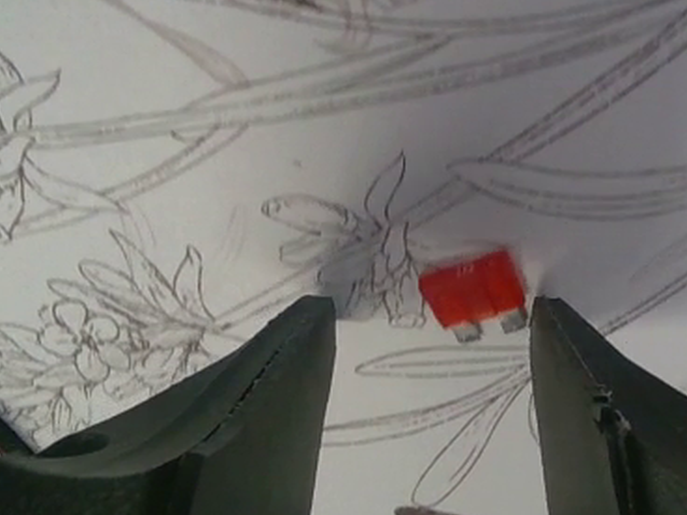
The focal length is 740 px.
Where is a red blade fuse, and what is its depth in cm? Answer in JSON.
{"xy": [480, 288], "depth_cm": 14.6}
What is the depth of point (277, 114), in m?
0.13
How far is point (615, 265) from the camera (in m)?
0.14
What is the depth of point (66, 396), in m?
0.17
